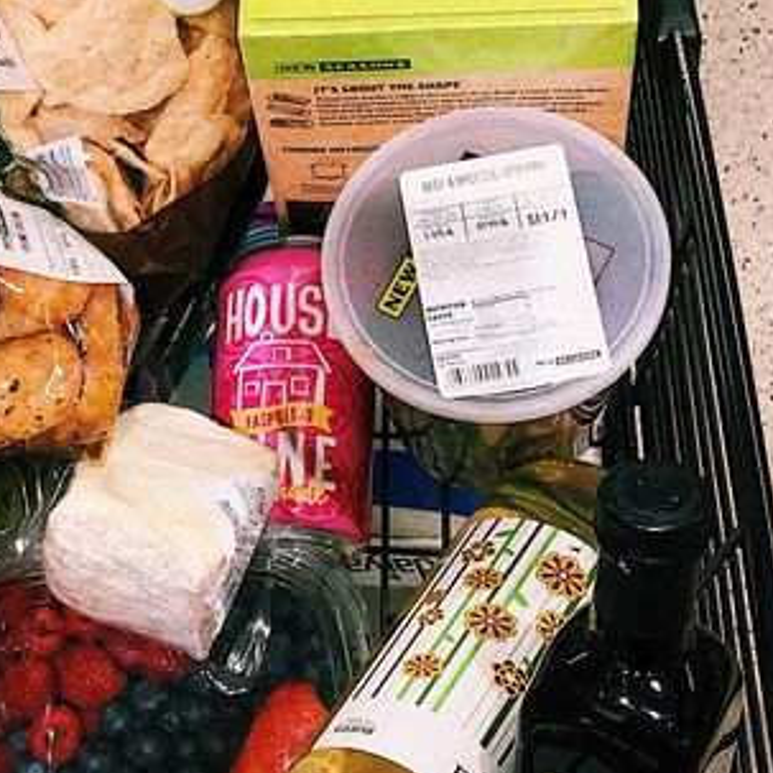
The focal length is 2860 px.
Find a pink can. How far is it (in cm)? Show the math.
Pixel: (294, 383)
Opposite edges: (253, 218), (345, 539)
Size in pixels = √((345 - 253)² + (539 - 218)²) = 334 px
True size ≈ 13.0 cm
Depth = focal length · true size / size in pixels = 2860 · 13.0 / 334 = 111.3 cm
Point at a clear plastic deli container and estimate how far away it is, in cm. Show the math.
Pixel: (401, 322)
Opposite edges: (427, 465), (554, 118)
Size in pixels = √((554 - 427)² + (465 - 118)²) = 370 px
True size ≈ 13.5 cm
Depth = focal length · true size / size in pixels = 2860 · 13.5 / 370 = 104.4 cm
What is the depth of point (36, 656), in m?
1.09
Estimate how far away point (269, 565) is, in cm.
109.5
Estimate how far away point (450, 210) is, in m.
1.02
